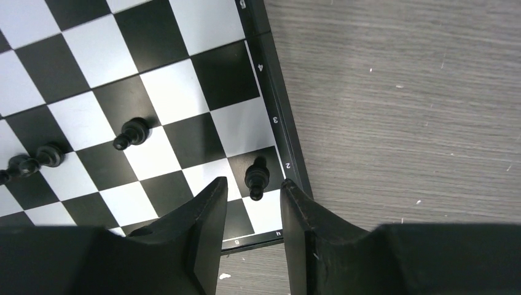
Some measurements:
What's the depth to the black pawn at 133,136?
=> Close to 15.6 centimeters.
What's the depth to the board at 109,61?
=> Close to 14.9 centimeters.
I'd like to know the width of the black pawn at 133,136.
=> Just about 2.0 centimeters.
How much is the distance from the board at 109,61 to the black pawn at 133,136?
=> Approximately 4.4 centimeters.
